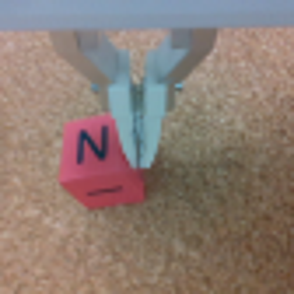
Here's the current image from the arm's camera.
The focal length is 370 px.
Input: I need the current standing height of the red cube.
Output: 1.9 inches
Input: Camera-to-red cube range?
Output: 6.3 inches
